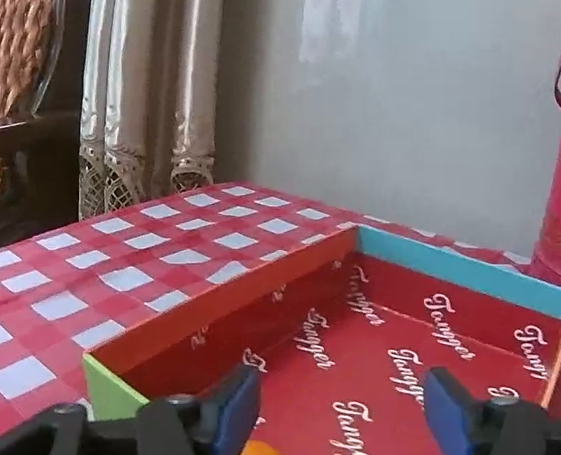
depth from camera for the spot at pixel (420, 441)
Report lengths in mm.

248mm.

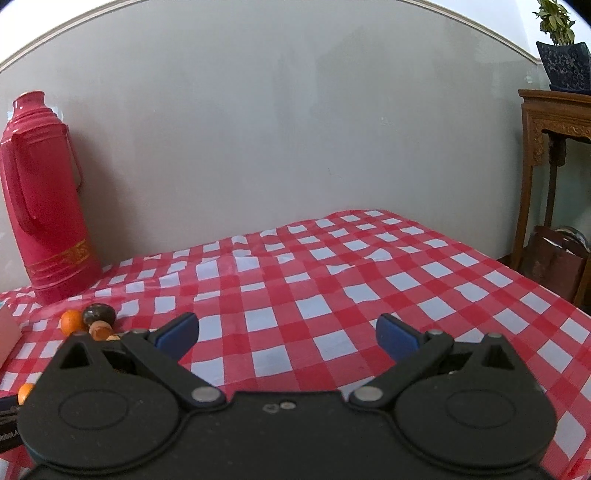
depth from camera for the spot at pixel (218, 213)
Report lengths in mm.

521mm.

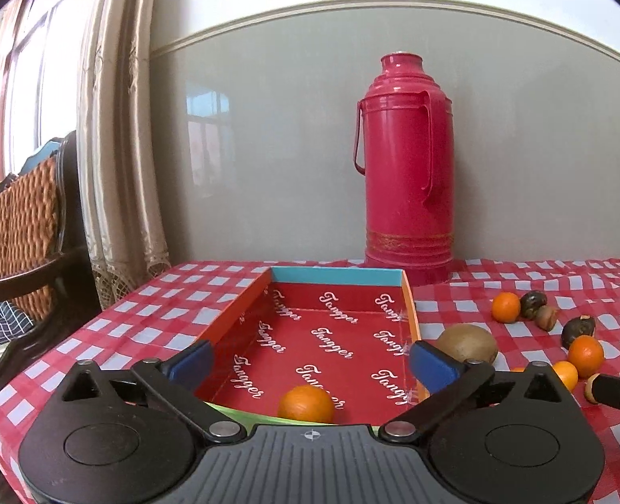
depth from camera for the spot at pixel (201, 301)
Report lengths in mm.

433mm.

